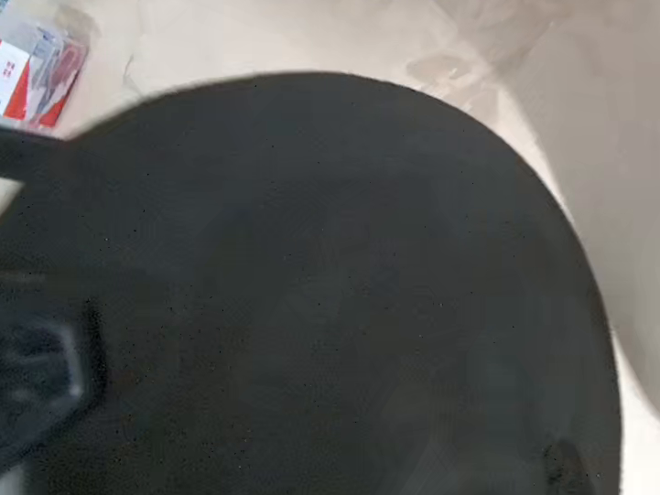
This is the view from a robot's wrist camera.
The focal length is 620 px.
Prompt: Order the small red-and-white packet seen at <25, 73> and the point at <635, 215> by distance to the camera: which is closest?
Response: the point at <635, 215>

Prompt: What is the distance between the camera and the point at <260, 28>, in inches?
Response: 12.1 in

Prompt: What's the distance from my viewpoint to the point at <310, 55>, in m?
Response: 0.283 m

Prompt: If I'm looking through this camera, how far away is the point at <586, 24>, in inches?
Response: 7.8 in

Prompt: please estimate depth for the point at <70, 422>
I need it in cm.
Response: 9.8 cm

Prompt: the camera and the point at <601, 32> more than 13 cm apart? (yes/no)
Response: yes

